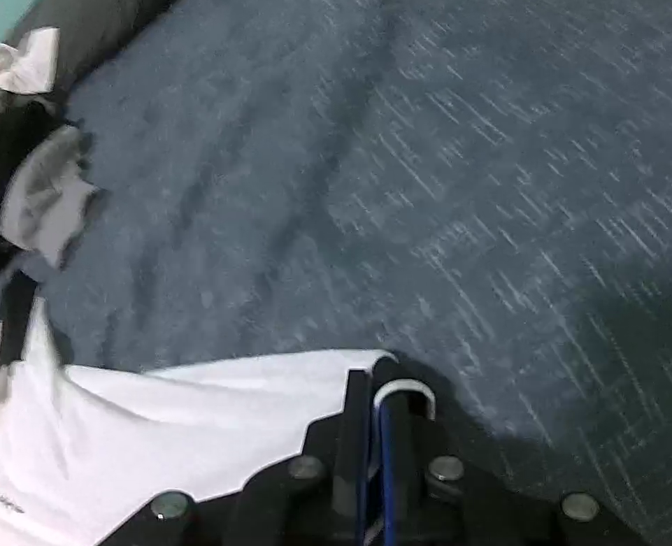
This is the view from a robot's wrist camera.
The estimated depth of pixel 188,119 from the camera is 288 mm.
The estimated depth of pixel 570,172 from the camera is 124 mm.
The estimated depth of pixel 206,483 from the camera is 137 mm.
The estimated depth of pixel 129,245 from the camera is 243 mm.
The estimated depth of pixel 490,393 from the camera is 109 mm.
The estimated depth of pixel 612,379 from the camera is 91 mm.
